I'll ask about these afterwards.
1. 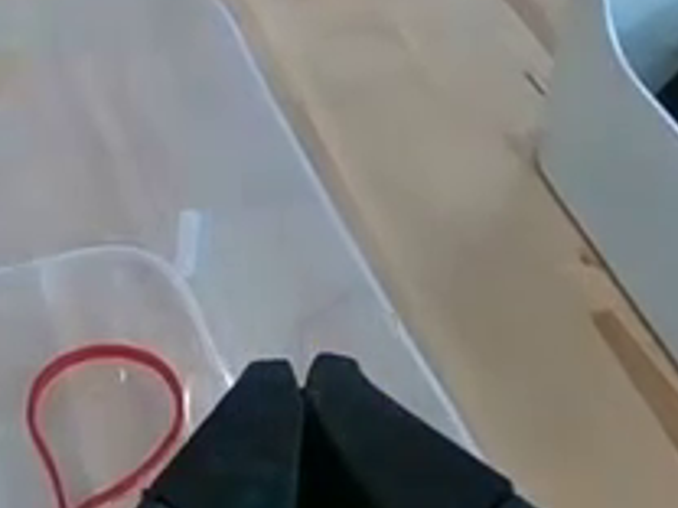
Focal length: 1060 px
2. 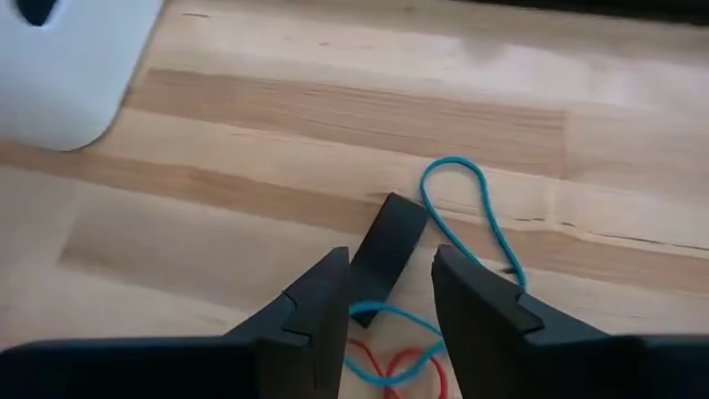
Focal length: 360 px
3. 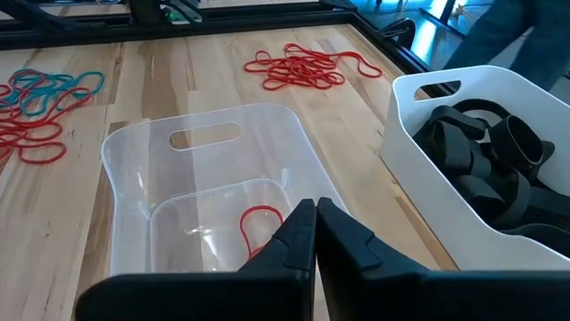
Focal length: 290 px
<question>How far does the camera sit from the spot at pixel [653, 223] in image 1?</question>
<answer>26.6 centimeters</answer>
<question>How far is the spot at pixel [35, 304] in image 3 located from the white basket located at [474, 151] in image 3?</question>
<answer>35.0 centimeters</answer>
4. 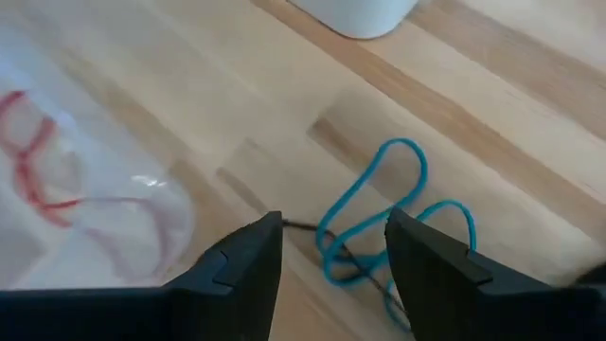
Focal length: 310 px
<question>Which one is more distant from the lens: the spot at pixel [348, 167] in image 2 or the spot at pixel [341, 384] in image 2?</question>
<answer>the spot at pixel [348, 167] in image 2</answer>
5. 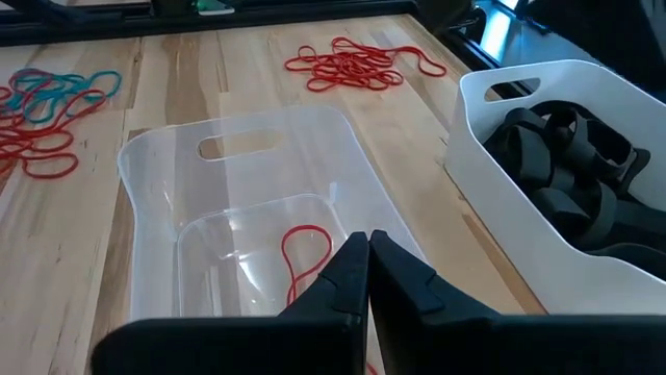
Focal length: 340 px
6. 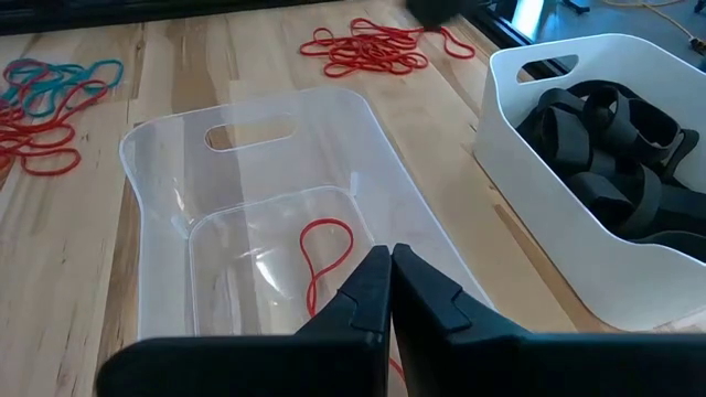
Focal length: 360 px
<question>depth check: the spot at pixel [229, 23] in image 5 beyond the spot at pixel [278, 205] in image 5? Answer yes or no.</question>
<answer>yes</answer>
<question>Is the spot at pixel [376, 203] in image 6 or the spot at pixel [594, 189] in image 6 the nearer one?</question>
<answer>the spot at pixel [594, 189] in image 6</answer>
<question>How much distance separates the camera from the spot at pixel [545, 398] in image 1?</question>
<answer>26.5 centimeters</answer>
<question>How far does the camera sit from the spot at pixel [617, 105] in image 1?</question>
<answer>26.7 centimeters</answer>
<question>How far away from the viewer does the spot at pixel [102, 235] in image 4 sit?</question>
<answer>15.9 centimeters</answer>
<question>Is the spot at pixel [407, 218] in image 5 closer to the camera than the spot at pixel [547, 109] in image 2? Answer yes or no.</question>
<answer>no</answer>
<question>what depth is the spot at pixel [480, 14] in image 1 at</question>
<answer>36.8 centimeters</answer>
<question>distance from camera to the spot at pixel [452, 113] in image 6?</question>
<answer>34.4 centimeters</answer>
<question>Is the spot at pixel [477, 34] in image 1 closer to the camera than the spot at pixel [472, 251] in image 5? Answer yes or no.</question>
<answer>no</answer>
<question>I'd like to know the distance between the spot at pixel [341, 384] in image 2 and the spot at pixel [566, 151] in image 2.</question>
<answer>14.8 centimeters</answer>
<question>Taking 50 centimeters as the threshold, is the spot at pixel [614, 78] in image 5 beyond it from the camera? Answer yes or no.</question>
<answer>no</answer>
